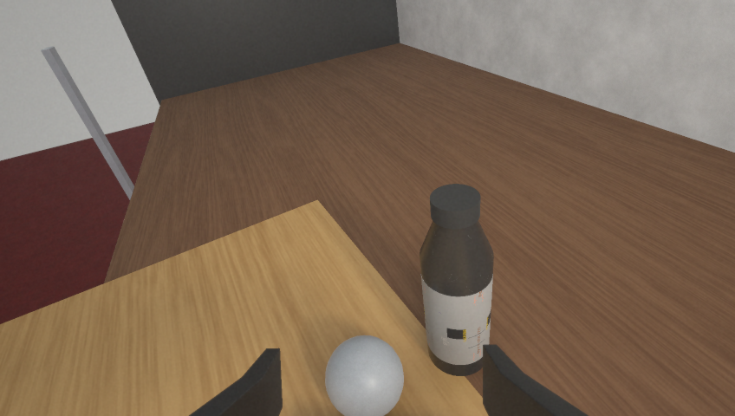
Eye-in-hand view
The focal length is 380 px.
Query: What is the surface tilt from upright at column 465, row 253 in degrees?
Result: 21 degrees
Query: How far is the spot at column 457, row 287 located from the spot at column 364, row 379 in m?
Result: 0.086 metres
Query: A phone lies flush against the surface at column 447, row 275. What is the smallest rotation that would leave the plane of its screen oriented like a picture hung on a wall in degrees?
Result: 19 degrees
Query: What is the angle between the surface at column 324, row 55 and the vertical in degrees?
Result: 1 degree
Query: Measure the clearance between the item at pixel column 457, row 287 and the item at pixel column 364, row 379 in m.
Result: 0.029 metres
